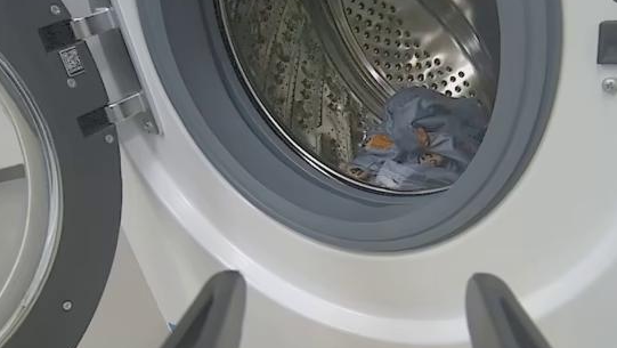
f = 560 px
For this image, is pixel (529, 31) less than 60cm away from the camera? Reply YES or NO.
YES.
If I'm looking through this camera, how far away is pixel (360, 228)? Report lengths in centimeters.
Approx. 44.9cm.
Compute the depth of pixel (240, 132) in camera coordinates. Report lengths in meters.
Approx. 0.529m.
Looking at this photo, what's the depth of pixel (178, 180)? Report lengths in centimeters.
Approx. 56.2cm.
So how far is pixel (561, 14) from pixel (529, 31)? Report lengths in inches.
Approx. 0.7in.
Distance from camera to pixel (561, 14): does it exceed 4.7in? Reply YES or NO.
YES.
